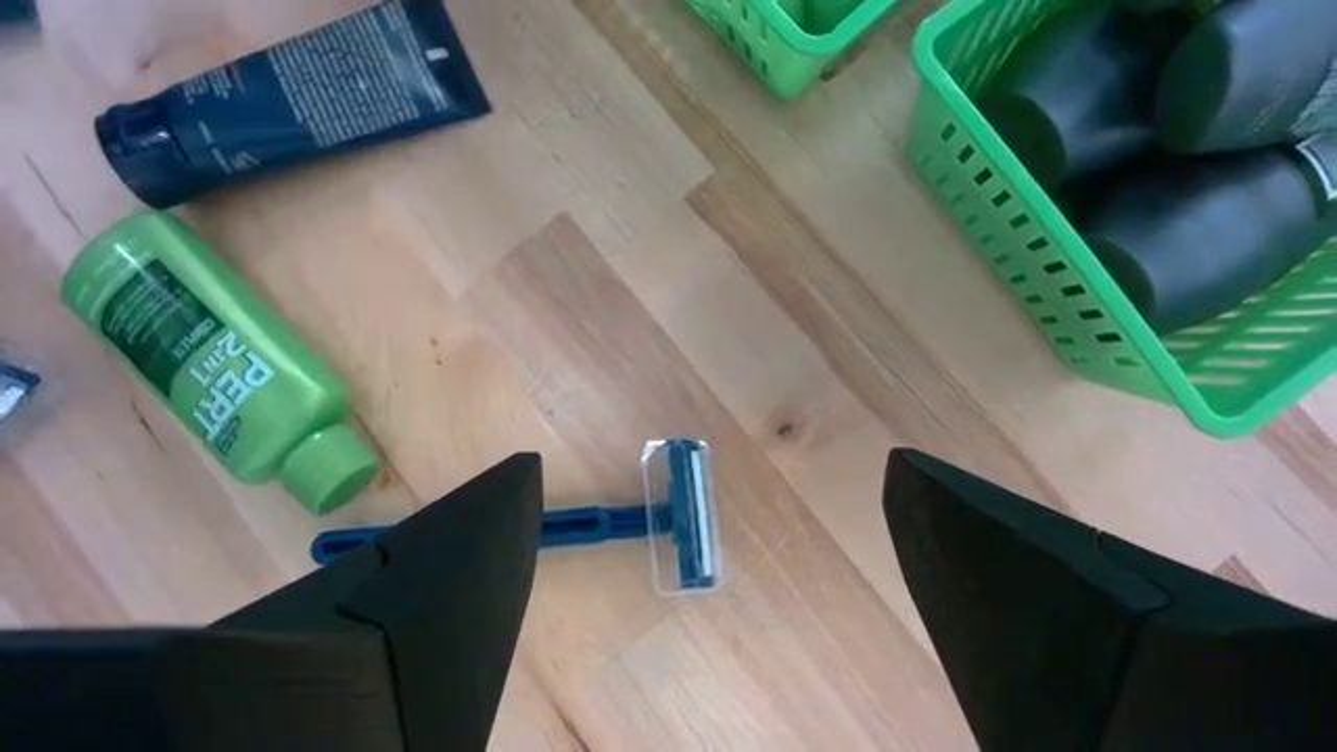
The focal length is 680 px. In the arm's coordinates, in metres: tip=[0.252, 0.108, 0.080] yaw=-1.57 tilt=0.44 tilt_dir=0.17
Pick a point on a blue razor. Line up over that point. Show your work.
Blue razor: at (675, 519)
Spot straight below the gripper: (727, 459)
Offset right in the picture ≈ -0.014 m
Offset up in the picture ≈ -0.016 m
Picture right, in the arm's axes = (cos(yaw), sin(yaw)) = (cos(-1.57), sin(-1.57)) = (0.001, -1.000)
Picture up, in the arm's axes = (-sin(yaw), cos(yaw)) = (1.000, 0.001)
Move = offset right * picture right + offset up * picture up = -0.014 * (0.001, -1.000) + (-0.016) * (1.000, 0.001) = (-0.016, 0.014) m
New position = tip + move = (0.252, 0.108) + (-0.016, 0.014) = (0.236, 0.122) m
Distance to move = sqrt((-0.016)^2 + 0.014^2) = 0.021 m
Already lined up (within 0.02 m)? 0.021 >= 0.02, so no
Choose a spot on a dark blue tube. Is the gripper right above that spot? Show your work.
Dark blue tube: at (364, 82)
Spot straight below the gripper: (727, 459)
Offset right in the picture ≈ -0.108 m
Offset up in the picture ≈ 0.112 m
Picture right, in the arm's axes = (cos(yaw), sin(yaw)) = (cos(-1.57), sin(-1.57)) = (0.001, -1.000)
Picture up, in the arm's axes = (-sin(yaw), cos(yaw)) = (1.000, 0.001)
Move = offset right * picture right + offset up * picture up = -0.108 * (0.001, -1.000) + 0.112 * (1.000, 0.001) = (0.112, 0.108) m
New position = tip + move = (0.252, 0.108) + (0.112, 0.108) = (0.364, 0.216) m
Distance to move = sqrt(0.112^2 + 0.108^2) = 0.156 m
Lined up (within 0.02 m)? 0.156 >= 0.02, so no
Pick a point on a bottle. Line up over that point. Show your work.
Bottle: at (243, 383)
Spot straight below the gripper: (727, 459)
Offset right in the picture ≈ -0.129 m
Offset up in the picture ≈ 0.021 m
Picture right, in the arm's axes = (cos(yaw), sin(yaw)) = (cos(-1.57), sin(-1.57)) = (0.001, -1.000)
Picture up, in the arm's axes = (-sin(yaw), cos(yaw)) = (1.000, 0.001)
Move = offset right * picture right + offset up * picture up = -0.129 * (0.001, -1.000) + 0.021 * (1.000, 0.001) = (0.021, 0.129) m
New position = tip + move = (0.252, 0.108) + (0.021, 0.129) = (0.273, 0.237) m
Distance to move = sqrt(0.021^2 + 0.129^2) = 0.131 m
Already lined up (within 0.02 m)? 0.131 >= 0.02, so no
